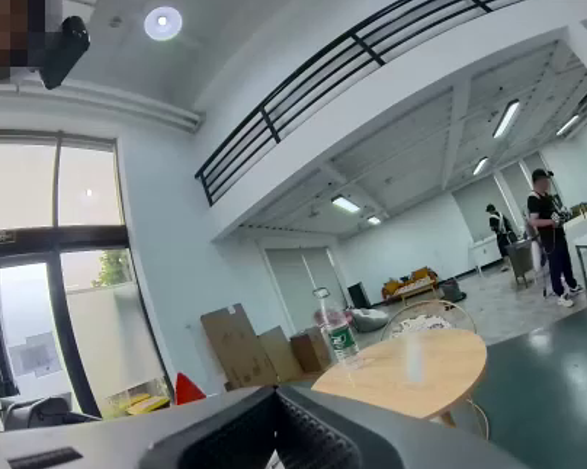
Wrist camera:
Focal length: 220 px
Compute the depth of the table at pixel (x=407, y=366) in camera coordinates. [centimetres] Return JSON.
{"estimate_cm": 54}
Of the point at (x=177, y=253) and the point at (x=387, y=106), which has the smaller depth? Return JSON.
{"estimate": "point at (x=387, y=106)"}
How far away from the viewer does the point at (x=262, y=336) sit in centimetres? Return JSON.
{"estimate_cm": 304}
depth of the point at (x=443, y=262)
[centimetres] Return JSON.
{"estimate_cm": 538}
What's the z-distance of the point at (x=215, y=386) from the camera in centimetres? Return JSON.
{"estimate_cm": 214}
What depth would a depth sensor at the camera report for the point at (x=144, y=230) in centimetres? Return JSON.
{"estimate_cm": 250}
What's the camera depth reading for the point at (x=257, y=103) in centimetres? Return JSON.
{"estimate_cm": 305}
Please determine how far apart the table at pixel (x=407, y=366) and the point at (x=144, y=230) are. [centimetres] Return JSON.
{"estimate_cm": 303}
